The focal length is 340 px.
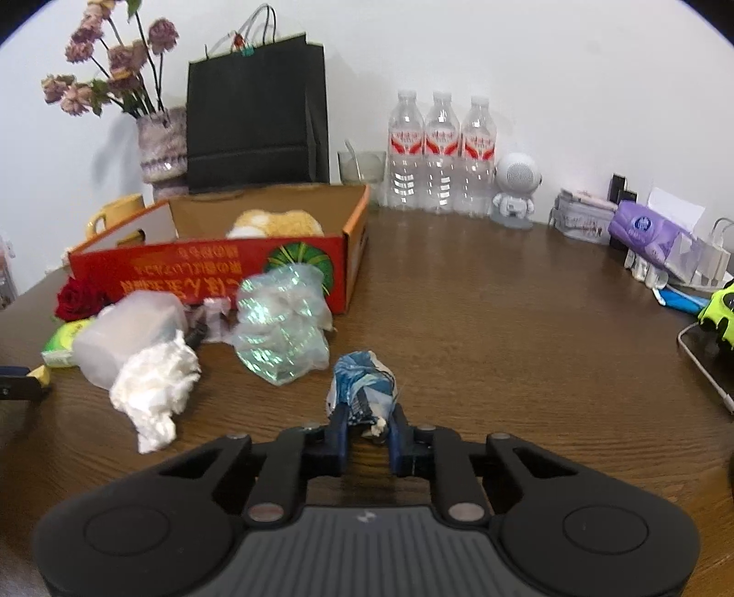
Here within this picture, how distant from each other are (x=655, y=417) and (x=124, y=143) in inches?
43.02

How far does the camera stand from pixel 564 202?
0.51 m

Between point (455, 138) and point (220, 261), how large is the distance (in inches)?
17.51

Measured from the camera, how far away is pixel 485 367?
23.1cm

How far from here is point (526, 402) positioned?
20.1 centimetres

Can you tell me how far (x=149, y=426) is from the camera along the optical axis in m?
0.16

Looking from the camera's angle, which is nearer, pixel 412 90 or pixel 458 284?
pixel 458 284

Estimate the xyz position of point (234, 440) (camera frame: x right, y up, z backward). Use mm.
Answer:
(-37, -30, -85)

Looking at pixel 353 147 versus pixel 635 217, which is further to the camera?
pixel 353 147

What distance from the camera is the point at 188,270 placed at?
0.879ft

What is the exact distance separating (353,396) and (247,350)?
0.323ft

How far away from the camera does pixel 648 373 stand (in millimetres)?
219

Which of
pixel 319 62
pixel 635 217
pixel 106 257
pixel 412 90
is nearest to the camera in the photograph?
pixel 106 257

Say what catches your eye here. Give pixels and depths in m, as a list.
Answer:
- crumpled blue wrapper [363,384]: 0.136 m

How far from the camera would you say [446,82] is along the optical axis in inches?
18.97

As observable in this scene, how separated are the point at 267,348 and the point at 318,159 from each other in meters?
0.45

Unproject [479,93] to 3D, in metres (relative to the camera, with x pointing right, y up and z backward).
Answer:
(0.199, 0.426, -0.482)

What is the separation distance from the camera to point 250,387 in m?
0.21
